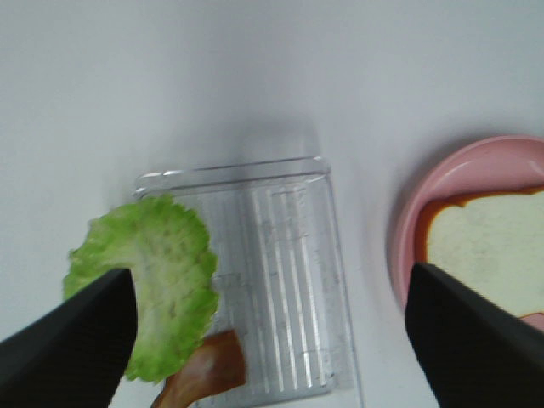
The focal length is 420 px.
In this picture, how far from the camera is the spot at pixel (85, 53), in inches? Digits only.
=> 12.4
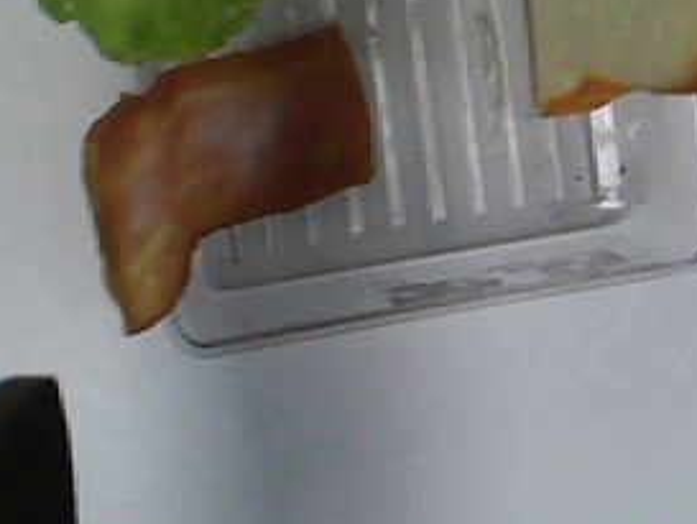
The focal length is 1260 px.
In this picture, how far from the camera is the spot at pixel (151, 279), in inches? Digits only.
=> 10.2
